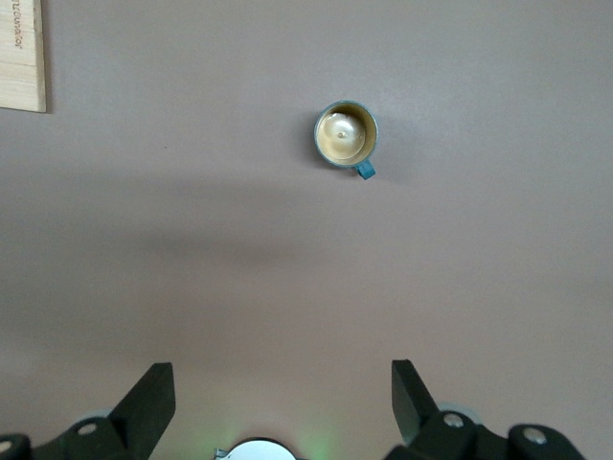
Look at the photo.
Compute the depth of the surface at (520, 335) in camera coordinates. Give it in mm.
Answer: roughly 629 mm
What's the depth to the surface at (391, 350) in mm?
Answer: roughly 642 mm
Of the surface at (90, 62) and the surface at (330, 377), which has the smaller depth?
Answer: the surface at (90, 62)
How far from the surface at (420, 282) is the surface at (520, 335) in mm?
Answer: roughly 203 mm
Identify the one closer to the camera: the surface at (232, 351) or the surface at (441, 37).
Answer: the surface at (441, 37)
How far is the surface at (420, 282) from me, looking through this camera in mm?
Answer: roughly 612 mm
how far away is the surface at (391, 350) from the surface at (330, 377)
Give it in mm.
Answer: roughly 118 mm
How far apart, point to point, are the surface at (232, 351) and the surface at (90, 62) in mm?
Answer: roughly 511 mm
